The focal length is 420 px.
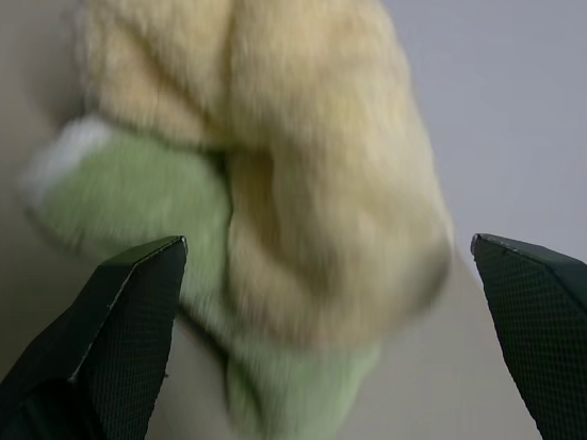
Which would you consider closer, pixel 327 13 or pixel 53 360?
pixel 53 360

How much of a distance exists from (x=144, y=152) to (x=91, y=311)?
4.7 centimetres

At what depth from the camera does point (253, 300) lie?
0.104 metres

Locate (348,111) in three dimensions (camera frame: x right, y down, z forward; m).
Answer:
(0.011, -0.021, 0.081)

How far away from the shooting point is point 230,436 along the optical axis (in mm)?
127

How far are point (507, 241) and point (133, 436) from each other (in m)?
0.086

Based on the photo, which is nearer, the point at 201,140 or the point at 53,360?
the point at 53,360

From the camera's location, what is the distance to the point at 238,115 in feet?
0.288

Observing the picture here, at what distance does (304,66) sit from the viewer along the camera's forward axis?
0.261ft

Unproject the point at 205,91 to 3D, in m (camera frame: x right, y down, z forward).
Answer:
(-0.019, -0.027, 0.088)

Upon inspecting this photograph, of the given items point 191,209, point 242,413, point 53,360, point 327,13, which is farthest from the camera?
point 242,413

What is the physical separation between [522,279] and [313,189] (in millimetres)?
45

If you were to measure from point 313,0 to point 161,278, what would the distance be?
6.3 centimetres

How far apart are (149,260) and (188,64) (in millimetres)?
40

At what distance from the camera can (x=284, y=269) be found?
0.324ft

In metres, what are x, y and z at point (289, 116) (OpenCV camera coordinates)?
(-0.001, -0.020, 0.081)

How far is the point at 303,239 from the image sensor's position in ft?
0.297

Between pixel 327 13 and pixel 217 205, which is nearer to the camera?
pixel 327 13

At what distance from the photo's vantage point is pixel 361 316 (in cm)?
9.8

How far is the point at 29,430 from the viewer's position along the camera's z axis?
5.5cm

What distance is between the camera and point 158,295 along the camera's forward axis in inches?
3.36

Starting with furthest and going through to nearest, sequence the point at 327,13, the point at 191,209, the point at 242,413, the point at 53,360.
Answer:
the point at 242,413
the point at 191,209
the point at 327,13
the point at 53,360

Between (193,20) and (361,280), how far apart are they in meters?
0.063
